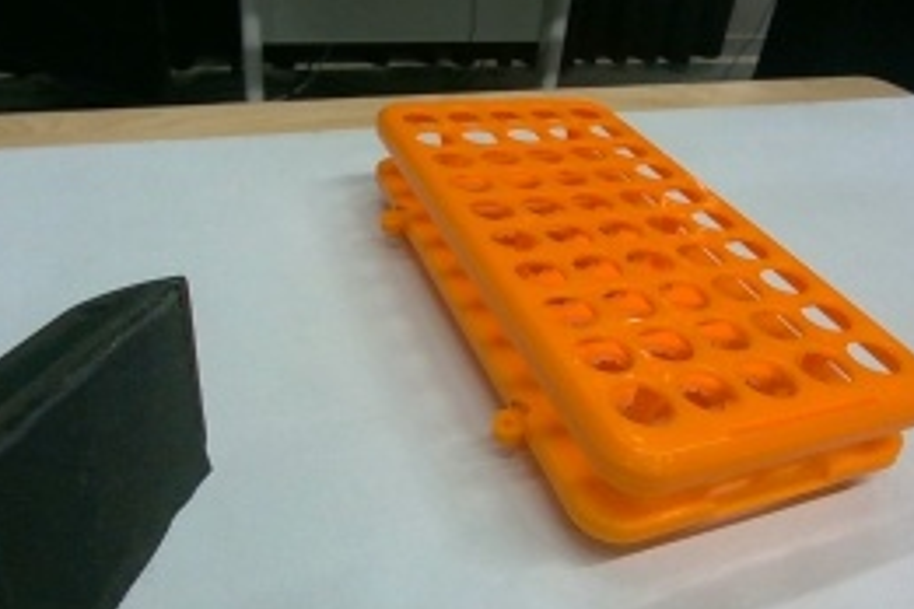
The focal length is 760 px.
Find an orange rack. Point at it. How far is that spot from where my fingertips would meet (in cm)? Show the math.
Where the fingertips would meet: pixel (559, 331), depth ≈ 11.4 cm
Orange rack: pixel (709, 390), depth ≈ 23.0 cm
Ahead = object depth - fingertip depth = 23.0 - 11.4 = 11.6 cm
Right of the fingertips ≈ 5.5 cm
Down from the fingertips ≈ 2.5 cm
Straight-line distance = √(ahead² + right² + down²) = √(11.6² + 5.5² + 2.5²) = 13.1 cm
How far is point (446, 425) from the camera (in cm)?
26.6
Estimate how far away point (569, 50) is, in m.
2.528
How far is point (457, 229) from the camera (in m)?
0.286
